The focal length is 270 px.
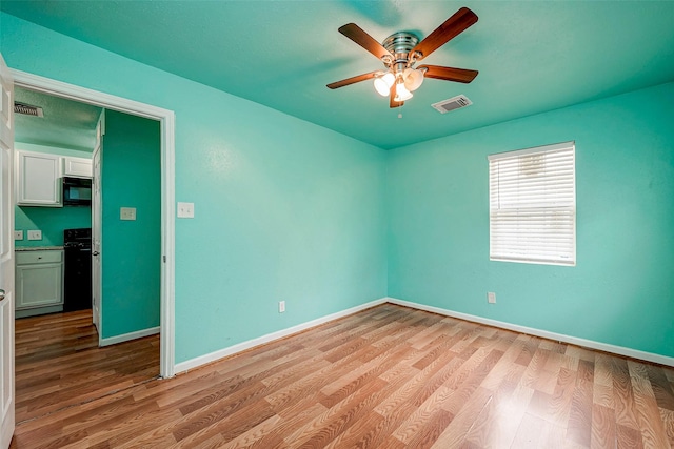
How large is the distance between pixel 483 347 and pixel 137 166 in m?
4.18

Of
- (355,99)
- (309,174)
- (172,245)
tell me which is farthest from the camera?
(309,174)

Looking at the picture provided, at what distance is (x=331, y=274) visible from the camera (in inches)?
141

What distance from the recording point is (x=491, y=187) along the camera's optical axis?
3.37 meters

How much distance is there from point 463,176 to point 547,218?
40.4 inches

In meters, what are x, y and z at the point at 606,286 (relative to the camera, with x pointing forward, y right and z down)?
(2.64, 2.59, 0.60)

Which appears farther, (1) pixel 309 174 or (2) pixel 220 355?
(1) pixel 309 174

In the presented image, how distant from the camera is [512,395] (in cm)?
199

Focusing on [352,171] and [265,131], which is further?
[352,171]

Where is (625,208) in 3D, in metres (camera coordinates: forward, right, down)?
(2.56, 2.69, -0.15)

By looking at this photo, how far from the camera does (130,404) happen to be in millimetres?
1880

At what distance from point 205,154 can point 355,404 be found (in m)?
2.35

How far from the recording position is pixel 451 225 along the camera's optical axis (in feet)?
12.1

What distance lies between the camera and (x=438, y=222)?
380cm

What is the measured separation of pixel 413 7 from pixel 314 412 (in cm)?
255

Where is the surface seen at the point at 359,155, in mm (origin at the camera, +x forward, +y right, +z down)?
(3986, 329, -1009)

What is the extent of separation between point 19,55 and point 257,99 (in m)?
1.56

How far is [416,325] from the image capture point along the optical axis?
3.39 m

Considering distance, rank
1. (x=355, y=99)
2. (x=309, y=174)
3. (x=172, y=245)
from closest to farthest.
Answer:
(x=172, y=245) → (x=355, y=99) → (x=309, y=174)

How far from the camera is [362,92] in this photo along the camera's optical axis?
2.53 metres

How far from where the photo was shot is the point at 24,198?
3928 mm

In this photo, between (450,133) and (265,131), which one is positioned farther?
(450,133)

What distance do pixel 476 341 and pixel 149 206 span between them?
12.9ft
